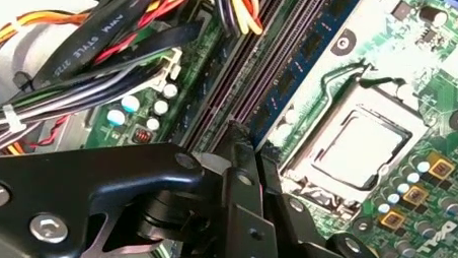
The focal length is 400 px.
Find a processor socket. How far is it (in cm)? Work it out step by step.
Pixel: (369, 131)
Edges: (314, 197), (396, 98)
Apparent size = sqrt((396 - 314)^2 + (197 - 98)^2) = 129 px
True size: about 6.2 cm
Depth = focal length * true size / apparent size = 400 * 6.2 / 129 = 19.2 cm
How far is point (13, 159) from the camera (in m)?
0.081
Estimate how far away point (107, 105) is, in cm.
18.2
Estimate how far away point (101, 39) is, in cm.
11.2
